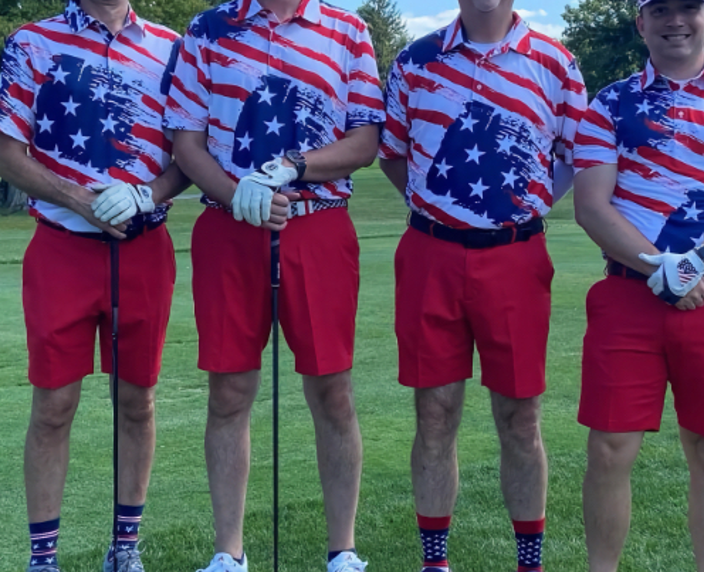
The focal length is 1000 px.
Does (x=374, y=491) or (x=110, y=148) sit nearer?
(x=110, y=148)

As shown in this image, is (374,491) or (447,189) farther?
(374,491)

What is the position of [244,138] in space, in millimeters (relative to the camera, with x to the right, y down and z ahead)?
(-342, -471, 3171)

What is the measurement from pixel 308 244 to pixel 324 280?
13 cm

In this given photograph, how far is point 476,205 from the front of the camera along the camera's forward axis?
3.09 metres

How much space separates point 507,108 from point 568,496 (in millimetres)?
1679

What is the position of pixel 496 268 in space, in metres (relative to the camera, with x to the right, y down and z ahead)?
(0.45, -0.05, 3.10)

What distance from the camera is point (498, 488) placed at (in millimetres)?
4061

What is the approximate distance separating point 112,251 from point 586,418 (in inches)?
62.2

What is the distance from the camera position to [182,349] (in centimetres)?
679

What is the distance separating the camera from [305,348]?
3241 mm

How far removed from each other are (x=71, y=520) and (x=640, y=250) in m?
2.35

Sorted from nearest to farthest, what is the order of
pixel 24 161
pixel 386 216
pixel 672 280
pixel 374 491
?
pixel 672 280
pixel 24 161
pixel 374 491
pixel 386 216

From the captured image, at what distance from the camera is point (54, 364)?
10.8 ft

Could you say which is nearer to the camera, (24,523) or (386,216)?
(24,523)

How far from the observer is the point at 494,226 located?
10.2ft

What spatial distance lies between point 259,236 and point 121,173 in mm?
499

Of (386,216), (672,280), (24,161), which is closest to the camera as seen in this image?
(672,280)

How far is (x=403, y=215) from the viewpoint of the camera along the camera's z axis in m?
22.5

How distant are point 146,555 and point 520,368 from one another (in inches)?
57.3

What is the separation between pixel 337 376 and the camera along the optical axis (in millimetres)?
3301

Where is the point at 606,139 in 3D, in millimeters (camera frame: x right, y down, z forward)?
(752, -431, 2902)

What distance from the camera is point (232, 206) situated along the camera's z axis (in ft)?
9.97
